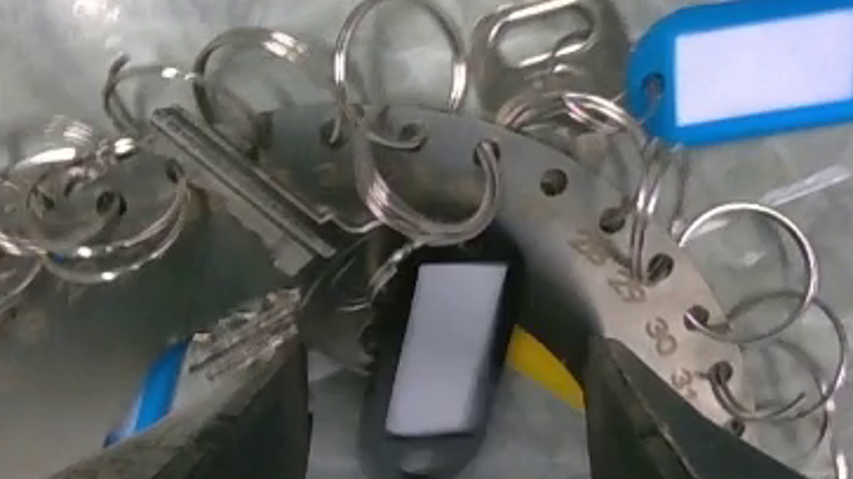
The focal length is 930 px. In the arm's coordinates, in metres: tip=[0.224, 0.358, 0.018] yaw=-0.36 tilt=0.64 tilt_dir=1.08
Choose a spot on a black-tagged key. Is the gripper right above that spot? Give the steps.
Black-tagged key: pixel (445, 318)
Spot straight below the gripper: (442, 358)
Gap right in the image ≈ 0.000 m
Gap up in the image ≈ 0.009 m
Image right, in the arm's axes = (cos(yaw), sin(yaw)) = (cos(-0.36), sin(-0.36)) = (0.936, -0.352)
Image up, in the arm's axes = (-sin(yaw), cos(yaw)) = (0.352, 0.936)
Move = gap right × image right + gap up × image up = 0.000 × (0.936, -0.352) + 0.009 × (0.352, 0.936) = (0.003, 0.008) m
New position = tip + move = (0.224, 0.358) + (0.003, 0.008) = (0.227, 0.366) m
Length of the move = √(0.003² + 0.008²) = 0.009 m
Lined up (within 0.02 m)? 0.009 < 0.02, so yes
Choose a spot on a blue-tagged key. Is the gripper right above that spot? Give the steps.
Blue-tagged key: pixel (825, 55)
Spot straight below the gripper: (442, 358)
Gap right in the image ≈ 0.059 m
Gap up in the image ≈ 0.048 m
Image right, in the arm's axes = (cos(yaw), sin(yaw)) = (cos(-0.36), sin(-0.36)) = (0.936, -0.352)
Image up, in the arm's axes = (-sin(yaw), cos(yaw)) = (0.352, 0.936)
Move = gap right × image right + gap up × image up = 0.059 × (0.936, -0.352) + 0.048 × (0.352, 0.936) = (0.072, 0.024) m
New position = tip + move = (0.224, 0.358) + (0.072, 0.024) = (0.296, 0.382) m
Length of the move = √(0.072² + 0.024²) = 0.076 m
Lined up (within 0.02 m)? 0.076 ≥ 0.02, so no
